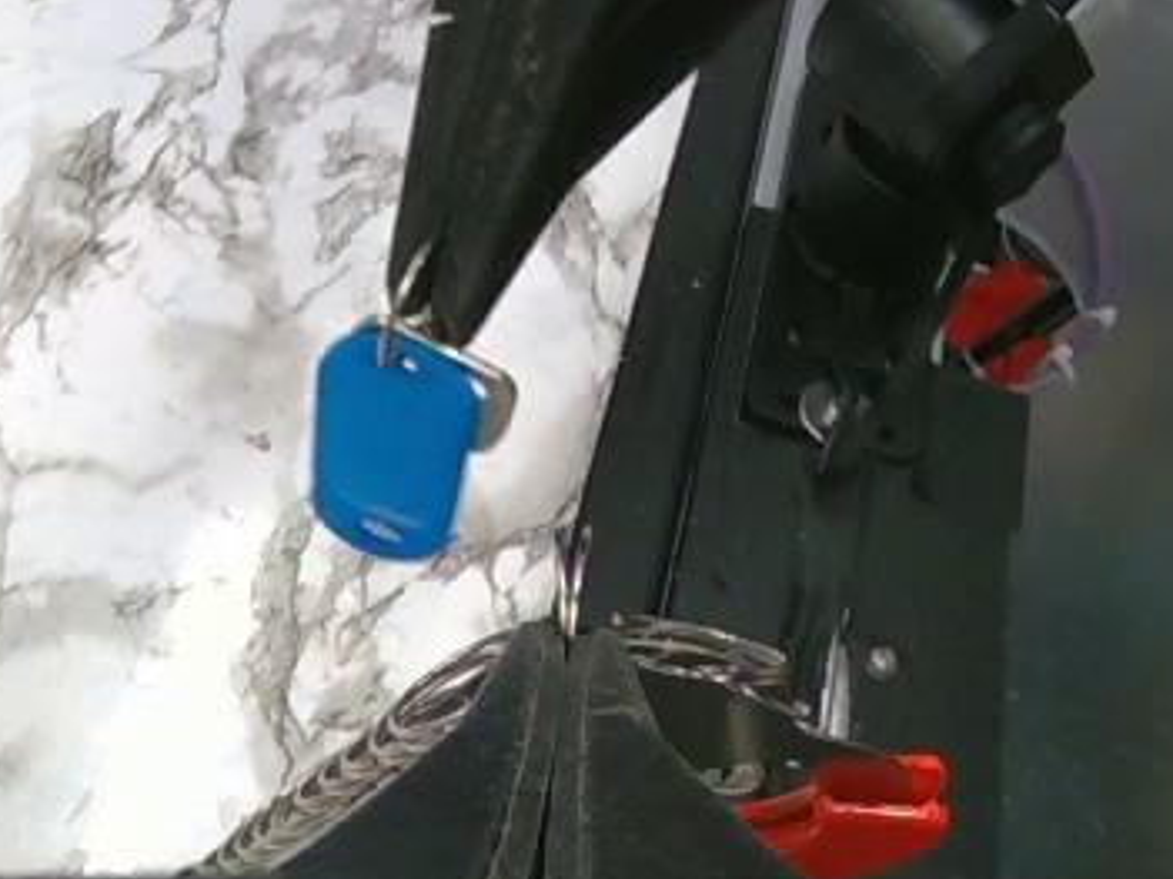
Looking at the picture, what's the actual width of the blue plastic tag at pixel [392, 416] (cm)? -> Close to 2.1 cm.
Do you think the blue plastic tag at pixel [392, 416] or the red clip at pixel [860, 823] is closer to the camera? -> Pretty sure it's the blue plastic tag.
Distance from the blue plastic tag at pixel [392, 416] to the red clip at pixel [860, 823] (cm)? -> It comes to 9.2 cm.
